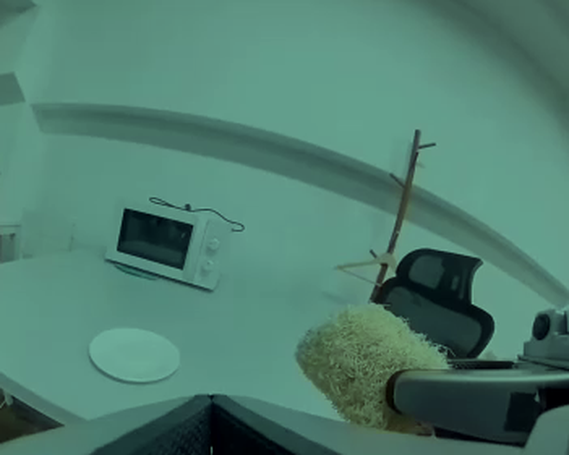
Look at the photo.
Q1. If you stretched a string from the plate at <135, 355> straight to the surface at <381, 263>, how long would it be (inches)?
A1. around 44.2 inches

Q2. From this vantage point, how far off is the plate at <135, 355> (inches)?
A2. around 11.7 inches

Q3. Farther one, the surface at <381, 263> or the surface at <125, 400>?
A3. the surface at <381, 263>

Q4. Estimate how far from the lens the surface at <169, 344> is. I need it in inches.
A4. around 14.2 inches

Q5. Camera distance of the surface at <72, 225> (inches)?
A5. around 33.2 inches

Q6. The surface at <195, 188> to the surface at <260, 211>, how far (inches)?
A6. around 14.1 inches

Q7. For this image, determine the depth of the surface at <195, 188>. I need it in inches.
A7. around 48.4 inches

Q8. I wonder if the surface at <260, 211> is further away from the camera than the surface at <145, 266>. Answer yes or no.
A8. yes

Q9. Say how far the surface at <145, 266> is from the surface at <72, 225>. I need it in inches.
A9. around 20.1 inches

